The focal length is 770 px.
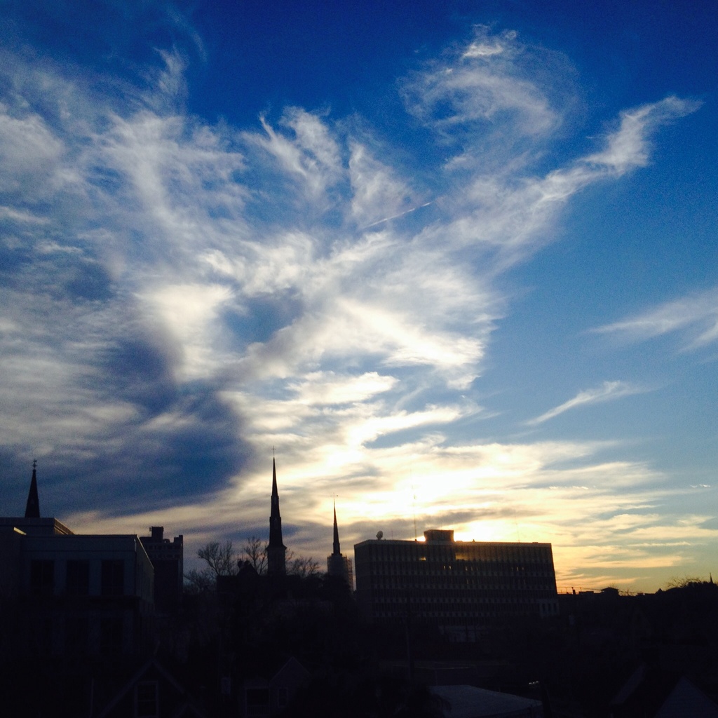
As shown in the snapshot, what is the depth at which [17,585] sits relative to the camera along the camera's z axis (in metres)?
64.5

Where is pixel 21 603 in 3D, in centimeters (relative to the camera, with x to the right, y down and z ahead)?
(-2668, 1931, 6059)

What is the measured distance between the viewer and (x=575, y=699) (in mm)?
64188

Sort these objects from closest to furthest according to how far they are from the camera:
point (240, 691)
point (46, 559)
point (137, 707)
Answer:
1. point (137, 707)
2. point (240, 691)
3. point (46, 559)

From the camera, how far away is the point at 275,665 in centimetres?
5353

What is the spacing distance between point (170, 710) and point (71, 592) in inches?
1158

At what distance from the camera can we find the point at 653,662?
163 ft

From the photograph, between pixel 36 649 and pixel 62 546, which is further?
pixel 62 546

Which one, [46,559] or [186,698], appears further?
[46,559]

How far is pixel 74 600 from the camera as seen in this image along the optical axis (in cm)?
6575

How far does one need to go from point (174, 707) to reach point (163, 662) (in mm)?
3130

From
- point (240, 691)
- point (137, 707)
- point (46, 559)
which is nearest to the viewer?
point (137, 707)

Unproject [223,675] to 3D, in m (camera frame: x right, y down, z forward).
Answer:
(-9.02, 21.04, 50.97)

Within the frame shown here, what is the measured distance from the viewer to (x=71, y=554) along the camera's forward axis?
68562mm

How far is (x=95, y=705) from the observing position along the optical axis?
4244 centimetres

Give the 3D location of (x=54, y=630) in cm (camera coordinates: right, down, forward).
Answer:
(-2534, 2254, 6378)

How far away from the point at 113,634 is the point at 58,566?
7738 mm

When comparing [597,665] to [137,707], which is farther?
[597,665]

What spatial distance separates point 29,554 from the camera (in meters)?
67.2

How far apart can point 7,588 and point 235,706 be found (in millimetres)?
23482

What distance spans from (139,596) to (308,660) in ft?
83.2

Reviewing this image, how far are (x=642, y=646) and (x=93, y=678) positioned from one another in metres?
35.6

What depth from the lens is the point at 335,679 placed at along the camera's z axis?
40.9 m
